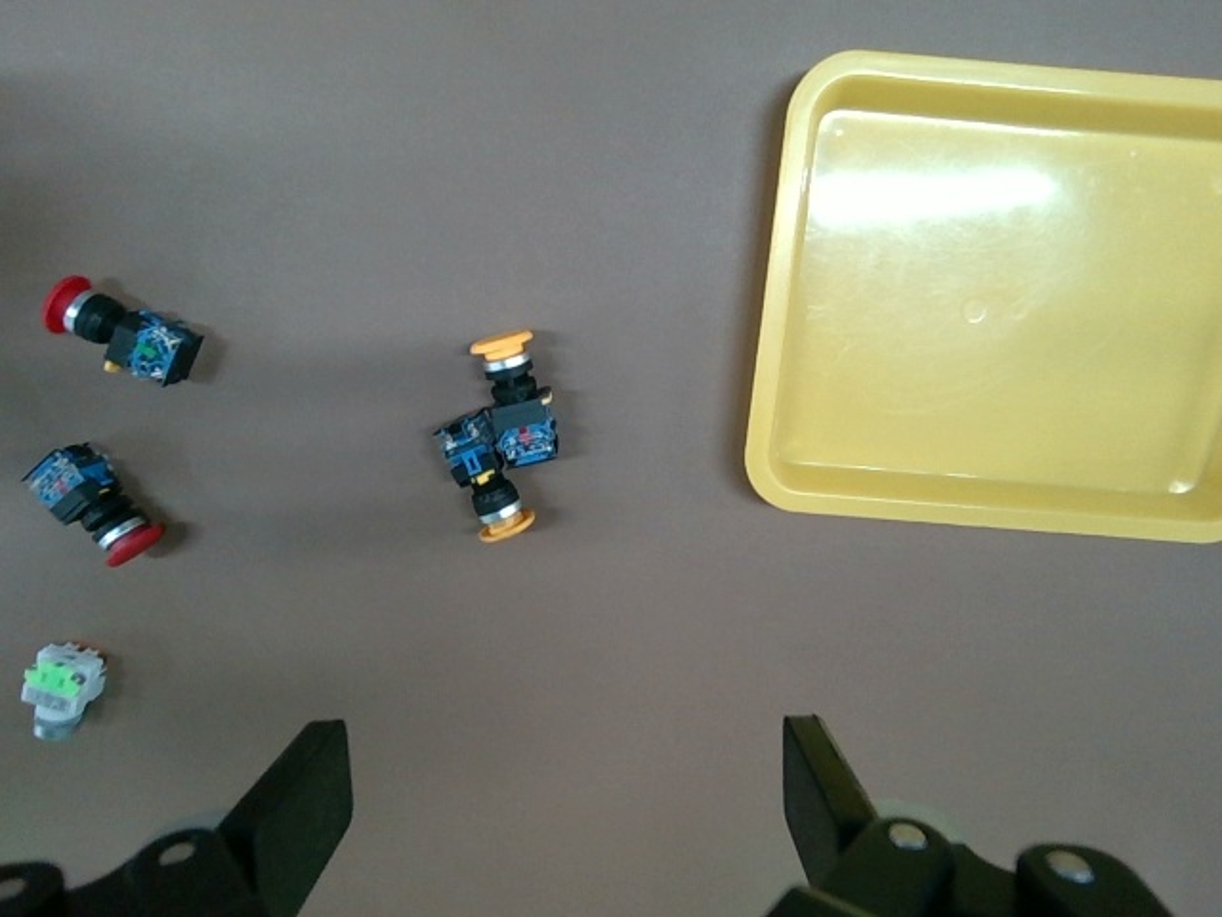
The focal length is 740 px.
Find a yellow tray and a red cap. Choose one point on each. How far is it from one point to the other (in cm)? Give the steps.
Yellow tray: pixel (990, 335), depth ≈ 46.1 cm
Red cap: pixel (69, 287), depth ≈ 43.9 cm
Difference in the image plane ≈ 56.3 cm
Depth difference = 46.1 - 43.9 = 2.2 cm
Total distance = sqrt(difference in the image plane^2 + depth difference^2) = sqrt(56.3^2 + 2.2^2) = 56.3 cm
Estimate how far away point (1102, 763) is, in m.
0.536
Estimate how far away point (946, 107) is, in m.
0.422
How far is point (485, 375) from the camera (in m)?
0.471
